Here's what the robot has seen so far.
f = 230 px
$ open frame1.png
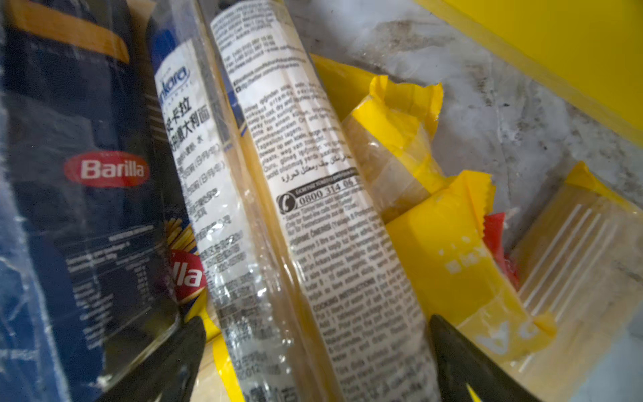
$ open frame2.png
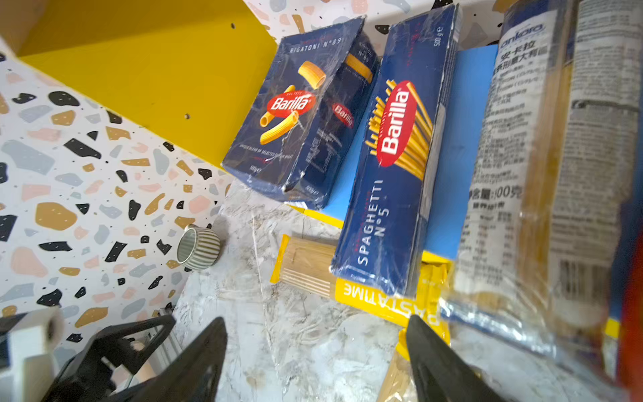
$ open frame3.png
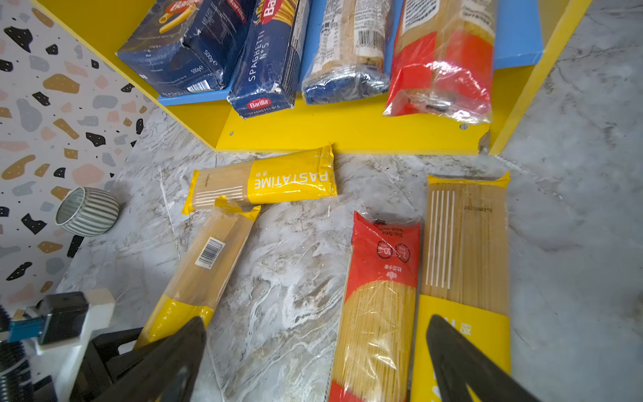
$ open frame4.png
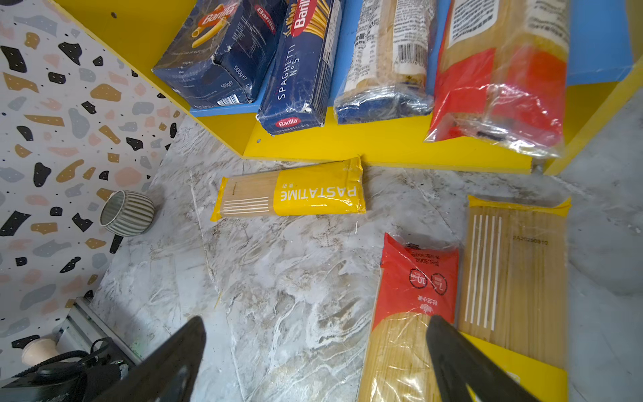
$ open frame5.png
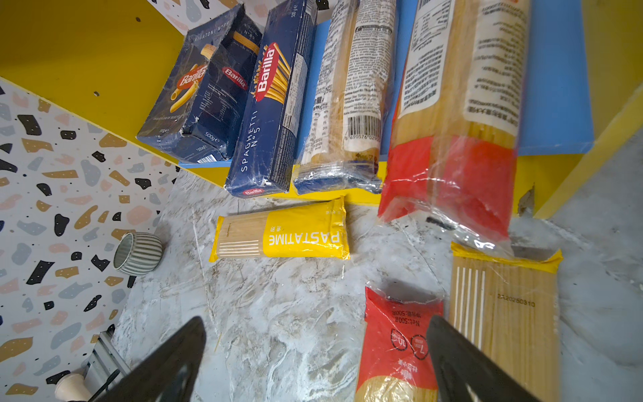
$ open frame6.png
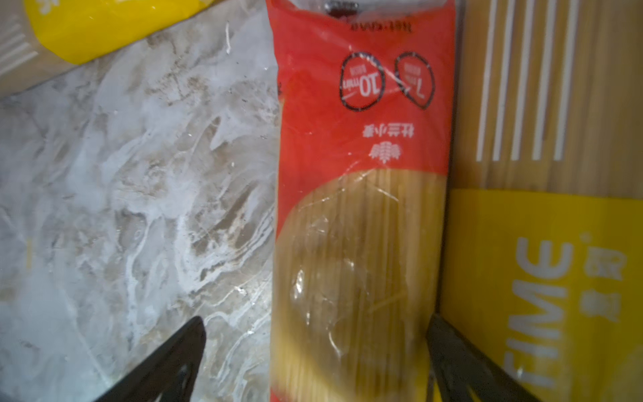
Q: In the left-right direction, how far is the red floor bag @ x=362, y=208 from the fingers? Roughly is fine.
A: 2 cm to the right.
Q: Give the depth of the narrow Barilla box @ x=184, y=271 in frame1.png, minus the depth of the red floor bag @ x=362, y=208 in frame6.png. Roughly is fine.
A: 6 cm.
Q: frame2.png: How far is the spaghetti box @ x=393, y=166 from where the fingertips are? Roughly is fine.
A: 14 cm.
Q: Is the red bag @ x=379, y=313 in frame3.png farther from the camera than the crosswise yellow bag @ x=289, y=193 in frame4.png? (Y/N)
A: N.
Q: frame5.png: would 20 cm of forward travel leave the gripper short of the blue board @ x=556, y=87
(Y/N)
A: N.
